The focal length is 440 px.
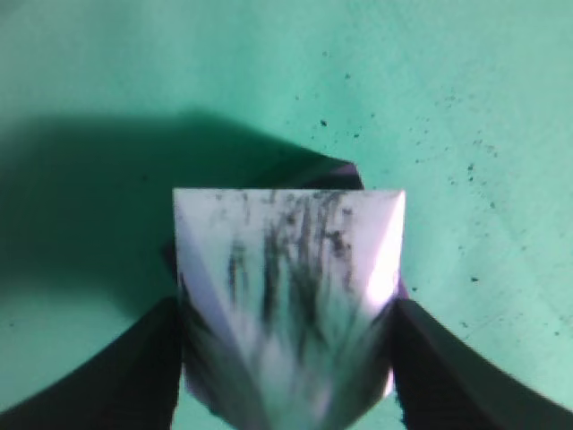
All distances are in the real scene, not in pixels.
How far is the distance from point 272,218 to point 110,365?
0.043 metres

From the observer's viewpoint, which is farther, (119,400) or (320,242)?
(320,242)

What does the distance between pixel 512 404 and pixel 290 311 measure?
45mm

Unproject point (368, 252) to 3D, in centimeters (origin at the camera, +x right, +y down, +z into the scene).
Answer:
(1.8, 1.2, 10.1)

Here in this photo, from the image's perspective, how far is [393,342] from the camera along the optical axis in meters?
0.110

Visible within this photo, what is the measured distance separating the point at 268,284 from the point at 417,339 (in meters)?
0.034

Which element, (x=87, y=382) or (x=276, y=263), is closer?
(x=87, y=382)

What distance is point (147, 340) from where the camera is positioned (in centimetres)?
9.0

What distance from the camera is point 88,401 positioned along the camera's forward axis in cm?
7.0

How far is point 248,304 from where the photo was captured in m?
0.096

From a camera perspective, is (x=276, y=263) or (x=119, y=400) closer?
(x=119, y=400)

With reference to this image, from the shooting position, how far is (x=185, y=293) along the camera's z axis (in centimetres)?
10.3

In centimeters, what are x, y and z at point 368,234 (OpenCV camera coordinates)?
(1.9, 0.8, 10.2)

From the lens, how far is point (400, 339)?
10.5 cm

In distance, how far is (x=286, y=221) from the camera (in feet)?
0.325

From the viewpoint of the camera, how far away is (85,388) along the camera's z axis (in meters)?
0.074

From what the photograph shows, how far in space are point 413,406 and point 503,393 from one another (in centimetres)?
2.9

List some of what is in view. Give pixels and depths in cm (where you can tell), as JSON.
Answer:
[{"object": "cube", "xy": [339, 173]}, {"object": "pyramid", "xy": [286, 260], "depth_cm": 9.8}]
